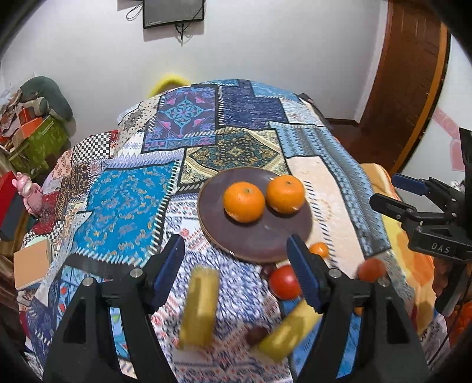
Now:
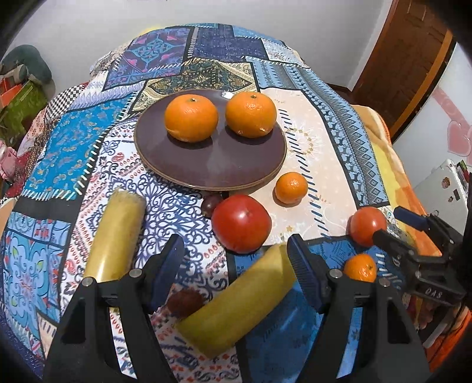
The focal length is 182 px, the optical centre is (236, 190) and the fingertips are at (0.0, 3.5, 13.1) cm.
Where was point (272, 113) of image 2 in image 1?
[302, 195]
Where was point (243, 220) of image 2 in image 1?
[291, 282]
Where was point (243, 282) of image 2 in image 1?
[291, 317]
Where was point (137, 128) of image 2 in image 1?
[199, 209]
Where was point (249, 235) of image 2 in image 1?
[294, 290]
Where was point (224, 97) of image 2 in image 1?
[262, 177]
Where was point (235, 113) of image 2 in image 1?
[275, 198]
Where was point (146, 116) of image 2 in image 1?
[204, 198]
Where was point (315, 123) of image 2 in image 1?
[332, 191]
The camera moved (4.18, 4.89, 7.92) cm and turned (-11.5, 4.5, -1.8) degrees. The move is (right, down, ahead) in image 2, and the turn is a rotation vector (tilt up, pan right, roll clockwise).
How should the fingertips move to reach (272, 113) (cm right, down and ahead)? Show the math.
Same point in image 1: (302, 195)
Lens distortion: too large to triangulate
Depth ≈ 21.0 cm
Right of the camera ≈ 4.4 cm
Down from the camera ≈ -9.6 cm
Offset = (right, down, depth) - fingertips = (4.4, -9.6, 21.0) - (0.0, 3.5, 13.1) = (4.4, -13.1, 7.9) cm
Would closing now pinch that exact spot? no
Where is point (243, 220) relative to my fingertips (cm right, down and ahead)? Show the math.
Same point in image 1: (291, 282)
Lens distortion: too large to triangulate
Depth ≈ 13.2 cm
Right of the camera = (x - centre x) × depth / focal length = (243 - 236) × 13.2 / 182 = 0.5 cm
Down from the camera = (y - centre y) × depth / focal length = (220 - 190) × 13.2 / 182 = 2.2 cm
Offset = (right, down, depth) - fingertips = (0.5, 2.2, 13.2) - (0.0, 3.5, 13.1) = (0.5, -1.3, 0.1) cm
Would closing now pinch that exact spot? maybe
